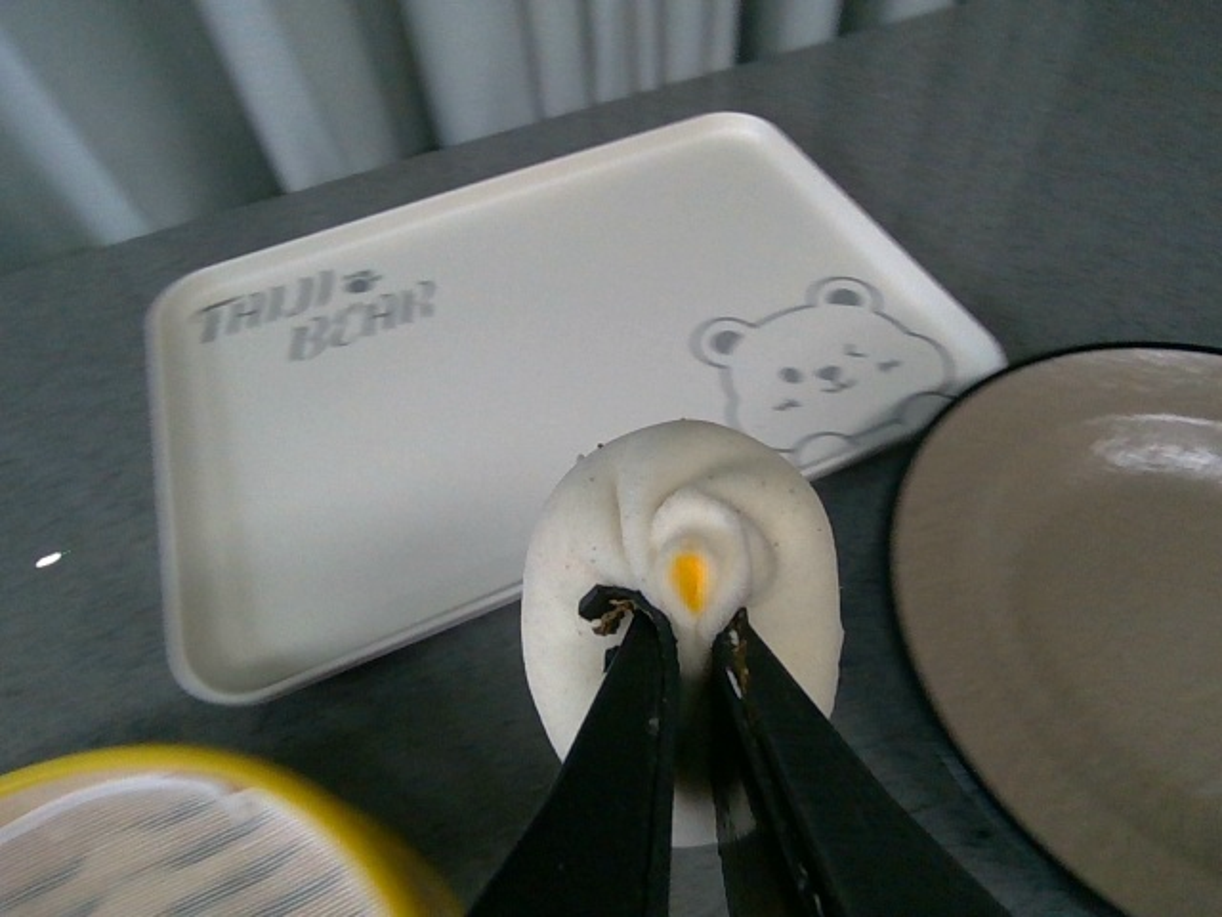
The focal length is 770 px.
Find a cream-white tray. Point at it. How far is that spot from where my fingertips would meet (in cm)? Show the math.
Where the fingertips would meet: pixel (676, 630), depth ~ 10.2 cm
Cream-white tray: pixel (379, 386), depth ~ 38.7 cm
Forward = object depth - fingertip depth = 38.7 - 10.2 = 28.5 cm
Right of the fingertips ~ -12.6 cm
Down from the fingertips ~ -6.4 cm
Straight-line distance = sqrt(forward**2 + right**2 + down**2) = sqrt(28.5**2 + (-12.6)**2 + (-6.4)**2) = 31.8 cm
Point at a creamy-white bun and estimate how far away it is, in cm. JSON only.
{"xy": [684, 514], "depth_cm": 9.5}
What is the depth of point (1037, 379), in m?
0.297
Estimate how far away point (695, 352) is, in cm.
39.3
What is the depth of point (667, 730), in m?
0.074
